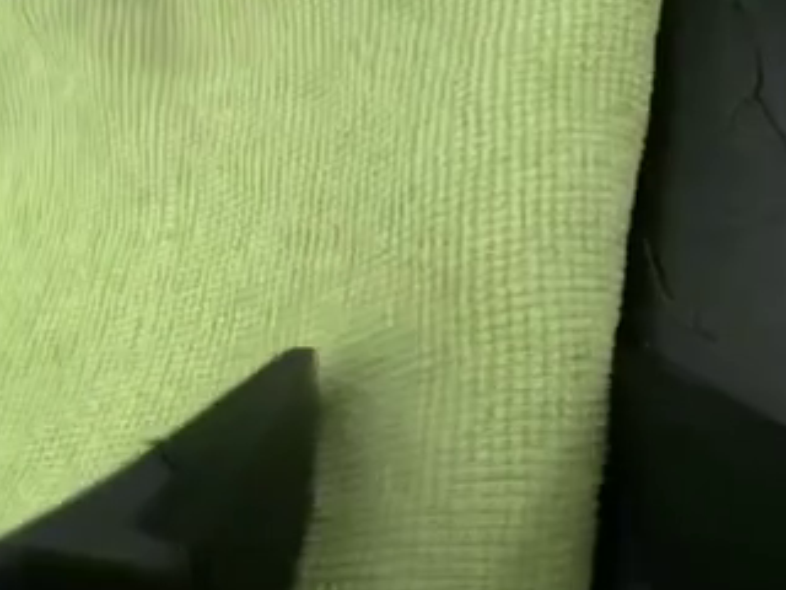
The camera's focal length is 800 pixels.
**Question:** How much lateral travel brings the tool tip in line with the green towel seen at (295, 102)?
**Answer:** left 1.1 in

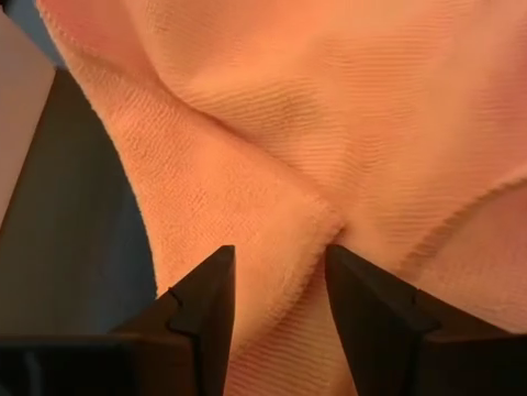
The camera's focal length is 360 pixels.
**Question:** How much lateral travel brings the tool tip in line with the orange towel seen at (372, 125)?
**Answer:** right 1.4 in

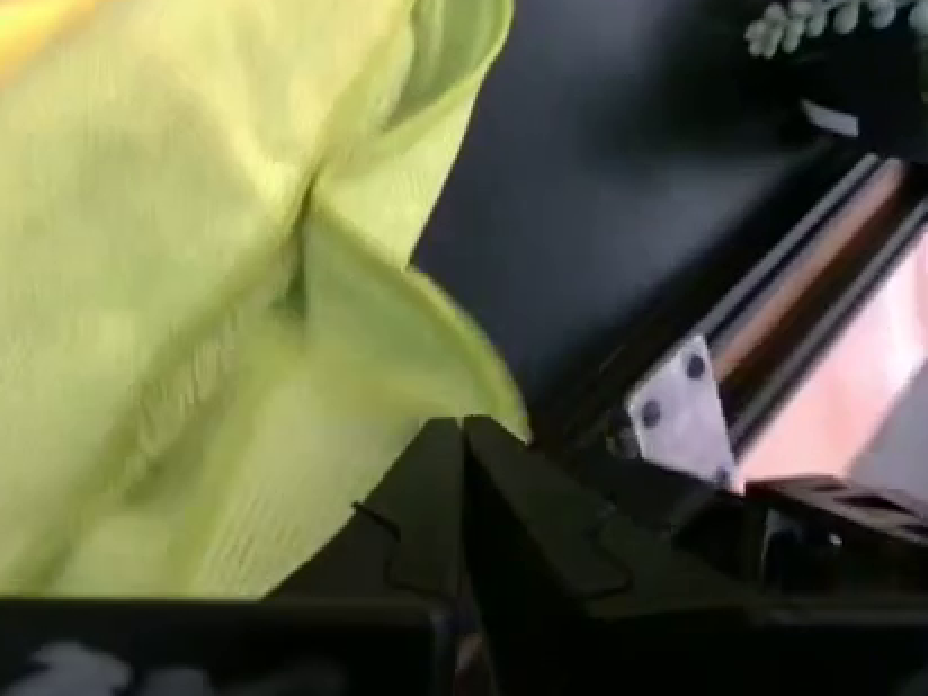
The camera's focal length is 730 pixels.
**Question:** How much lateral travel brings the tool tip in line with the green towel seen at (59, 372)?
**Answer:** left 2.8 in

